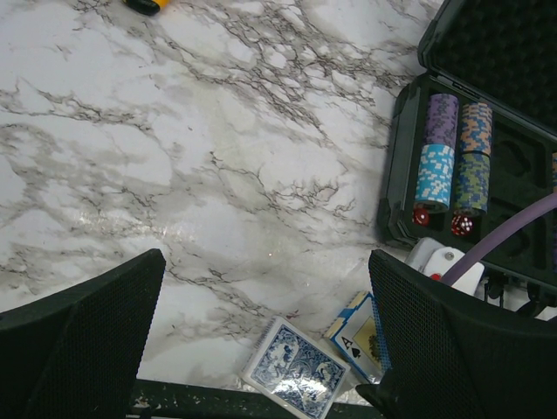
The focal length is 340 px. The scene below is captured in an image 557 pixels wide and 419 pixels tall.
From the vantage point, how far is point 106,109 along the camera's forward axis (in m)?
0.332

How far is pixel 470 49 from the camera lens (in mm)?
419

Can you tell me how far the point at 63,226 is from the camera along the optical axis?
11.74 inches

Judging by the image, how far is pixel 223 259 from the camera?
1.104 ft

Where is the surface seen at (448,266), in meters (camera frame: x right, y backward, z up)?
(0.113, -0.226, -0.038)

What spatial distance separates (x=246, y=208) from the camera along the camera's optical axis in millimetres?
355

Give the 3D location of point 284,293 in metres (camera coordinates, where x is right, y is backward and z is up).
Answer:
(0.006, -0.349, -0.086)

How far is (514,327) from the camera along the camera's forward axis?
6.4cm

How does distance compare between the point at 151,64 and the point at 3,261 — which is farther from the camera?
the point at 151,64

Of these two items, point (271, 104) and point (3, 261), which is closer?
point (3, 261)

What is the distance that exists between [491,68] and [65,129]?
0.495m

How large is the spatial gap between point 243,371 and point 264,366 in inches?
0.76

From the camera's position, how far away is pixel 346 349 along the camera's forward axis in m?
0.335

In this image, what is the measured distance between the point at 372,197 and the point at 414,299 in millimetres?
320

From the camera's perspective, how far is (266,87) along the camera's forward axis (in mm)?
394

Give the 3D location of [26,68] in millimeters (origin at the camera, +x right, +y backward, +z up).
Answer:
(-233, -317, 130)

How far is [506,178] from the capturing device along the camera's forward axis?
0.413m

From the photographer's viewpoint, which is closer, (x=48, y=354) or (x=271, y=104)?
(x=48, y=354)

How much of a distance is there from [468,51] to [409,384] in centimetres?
44.8

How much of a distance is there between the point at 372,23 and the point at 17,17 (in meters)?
0.409

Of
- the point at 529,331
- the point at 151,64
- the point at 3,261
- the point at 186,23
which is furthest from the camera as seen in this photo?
the point at 186,23

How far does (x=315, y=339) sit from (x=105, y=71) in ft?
1.123

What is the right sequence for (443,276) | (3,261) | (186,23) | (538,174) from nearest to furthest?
(443,276) → (3,261) → (186,23) → (538,174)
